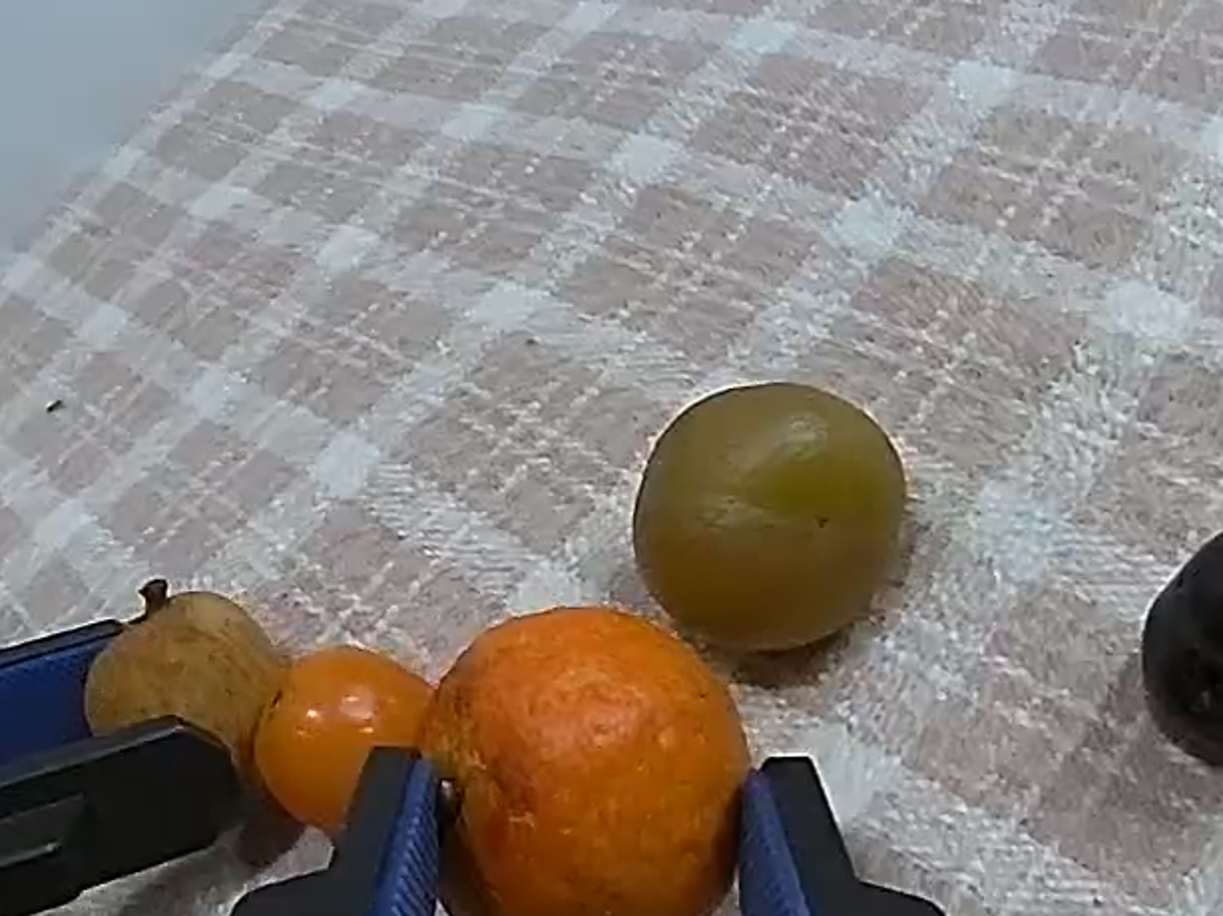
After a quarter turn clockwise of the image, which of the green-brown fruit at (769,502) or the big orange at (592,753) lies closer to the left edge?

The big orange.

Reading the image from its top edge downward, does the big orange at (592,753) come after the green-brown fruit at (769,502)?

Yes.

